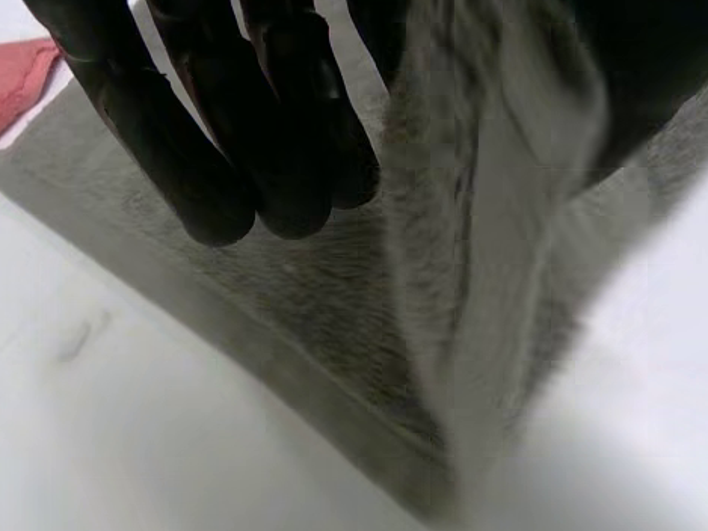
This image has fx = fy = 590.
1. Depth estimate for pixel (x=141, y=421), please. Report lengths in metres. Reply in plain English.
I'd estimate 0.201 m.
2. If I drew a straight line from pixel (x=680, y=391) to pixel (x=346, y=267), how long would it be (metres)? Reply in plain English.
Around 0.104 m, point to point.
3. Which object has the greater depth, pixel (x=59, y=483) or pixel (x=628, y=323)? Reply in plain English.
Pixel (x=59, y=483) is farther.
